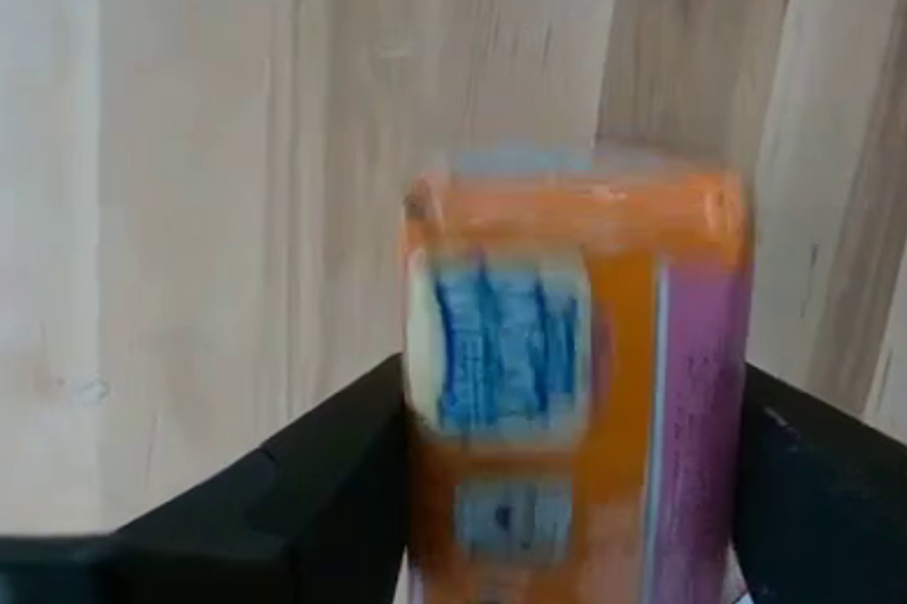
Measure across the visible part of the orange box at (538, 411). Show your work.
True size ≈ 3.7 cm
Edge pixels: (412, 411), (738, 411)
Size in pixels = 738 − 412 = 326 px
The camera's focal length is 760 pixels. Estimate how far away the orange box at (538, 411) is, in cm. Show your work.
Distance from the camera = focal length × true size ÷ size in pixels = 760 × 3.7 ÷ 326 = 8.6 cm
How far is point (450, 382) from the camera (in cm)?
8.2
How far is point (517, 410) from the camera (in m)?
0.082
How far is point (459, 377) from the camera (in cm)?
8.1
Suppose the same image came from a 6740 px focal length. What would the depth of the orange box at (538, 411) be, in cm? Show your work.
Distance from the camera = focal length × true size ÷ size in pixels = 6740 × 3.7 ÷ 326 = 76.5 cm
